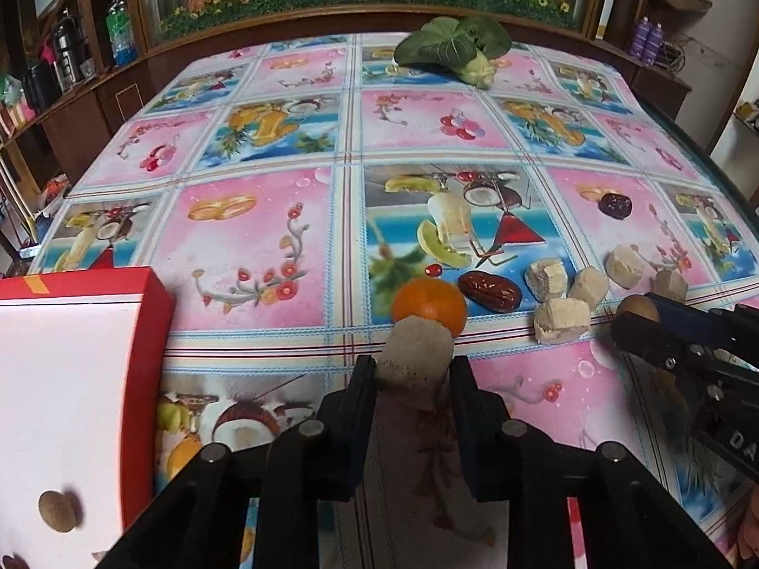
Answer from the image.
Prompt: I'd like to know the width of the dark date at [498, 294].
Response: Around 1.7 cm, I'd say.

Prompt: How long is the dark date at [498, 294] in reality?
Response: 3.2 cm end to end.

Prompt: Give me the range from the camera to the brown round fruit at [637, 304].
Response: About 14.0 cm.

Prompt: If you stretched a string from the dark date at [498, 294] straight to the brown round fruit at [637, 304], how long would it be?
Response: Roughly 7.4 cm.

